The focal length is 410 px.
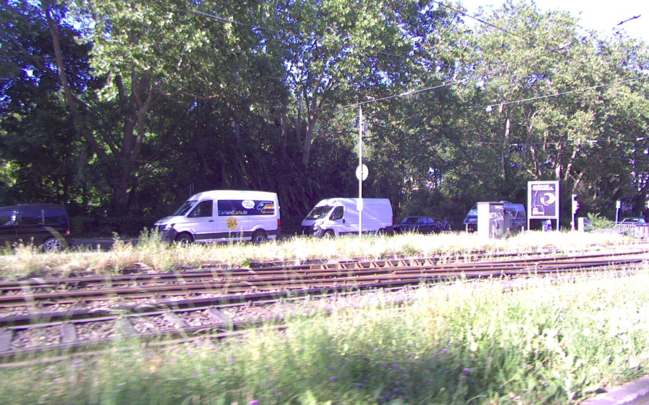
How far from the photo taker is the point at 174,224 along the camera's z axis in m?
16.9

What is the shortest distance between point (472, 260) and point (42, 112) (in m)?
22.5

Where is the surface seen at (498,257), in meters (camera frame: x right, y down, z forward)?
(5.60, 1.72, 13.81)

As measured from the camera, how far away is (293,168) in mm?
28677

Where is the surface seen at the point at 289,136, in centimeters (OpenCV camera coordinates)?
(-263, -470, 3062)

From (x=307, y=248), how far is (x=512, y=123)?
170 ft

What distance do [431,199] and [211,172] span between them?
84.8 feet

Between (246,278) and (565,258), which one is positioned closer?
(246,278)

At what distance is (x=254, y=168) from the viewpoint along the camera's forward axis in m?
28.4

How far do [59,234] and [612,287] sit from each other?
16.5 meters

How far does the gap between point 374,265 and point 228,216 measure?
867 cm

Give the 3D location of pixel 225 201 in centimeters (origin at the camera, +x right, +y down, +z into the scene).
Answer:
(-450, -4, 1849)

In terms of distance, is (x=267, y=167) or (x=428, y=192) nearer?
(x=267, y=167)

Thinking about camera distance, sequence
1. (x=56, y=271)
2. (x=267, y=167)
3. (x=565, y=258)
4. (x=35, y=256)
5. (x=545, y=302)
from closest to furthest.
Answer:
(x=545, y=302), (x=56, y=271), (x=35, y=256), (x=565, y=258), (x=267, y=167)

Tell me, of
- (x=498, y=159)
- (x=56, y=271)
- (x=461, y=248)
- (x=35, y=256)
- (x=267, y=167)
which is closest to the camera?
(x=56, y=271)

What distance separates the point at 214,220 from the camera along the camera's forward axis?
18028mm

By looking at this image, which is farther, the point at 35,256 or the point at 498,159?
the point at 498,159

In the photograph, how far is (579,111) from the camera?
1429 inches

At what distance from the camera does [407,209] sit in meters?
42.2

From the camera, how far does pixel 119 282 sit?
8.20 m

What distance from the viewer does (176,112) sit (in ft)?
82.0

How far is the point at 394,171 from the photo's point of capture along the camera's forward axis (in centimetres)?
3250

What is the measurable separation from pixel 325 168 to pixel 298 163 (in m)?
2.35
